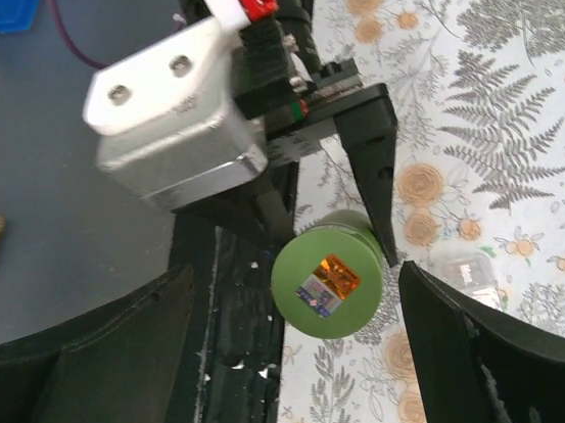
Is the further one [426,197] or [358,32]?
[358,32]

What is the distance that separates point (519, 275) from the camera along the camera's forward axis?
1.006 ft

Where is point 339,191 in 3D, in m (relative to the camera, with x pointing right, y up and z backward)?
(0.054, 0.018, -0.375)

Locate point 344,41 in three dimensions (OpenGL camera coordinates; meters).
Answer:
(0.065, 0.177, -0.418)

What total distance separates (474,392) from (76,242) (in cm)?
47.2

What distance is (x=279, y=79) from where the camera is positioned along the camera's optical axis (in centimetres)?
9.9

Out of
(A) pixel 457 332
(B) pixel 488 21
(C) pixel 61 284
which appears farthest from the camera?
(C) pixel 61 284

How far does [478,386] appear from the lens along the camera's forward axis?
0.082 m

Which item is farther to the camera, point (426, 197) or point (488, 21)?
point (488, 21)

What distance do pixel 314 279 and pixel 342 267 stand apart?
1.4 cm

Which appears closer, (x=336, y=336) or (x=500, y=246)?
(x=336, y=336)

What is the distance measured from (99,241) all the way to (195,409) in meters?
0.213

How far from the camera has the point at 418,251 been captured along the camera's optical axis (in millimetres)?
337

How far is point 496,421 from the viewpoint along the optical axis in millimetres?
74

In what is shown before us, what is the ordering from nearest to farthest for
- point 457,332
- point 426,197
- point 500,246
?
point 457,332 < point 500,246 < point 426,197

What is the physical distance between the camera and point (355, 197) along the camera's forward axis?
369mm

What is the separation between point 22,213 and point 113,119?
1.599 feet

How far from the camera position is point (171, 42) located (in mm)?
115

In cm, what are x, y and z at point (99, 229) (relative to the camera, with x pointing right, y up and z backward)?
(-20.6, -2.0, -45.9)

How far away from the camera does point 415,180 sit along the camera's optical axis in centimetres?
35.5

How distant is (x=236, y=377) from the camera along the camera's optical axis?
0.364 meters

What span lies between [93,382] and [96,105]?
0.074 metres

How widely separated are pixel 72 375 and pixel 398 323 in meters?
0.296
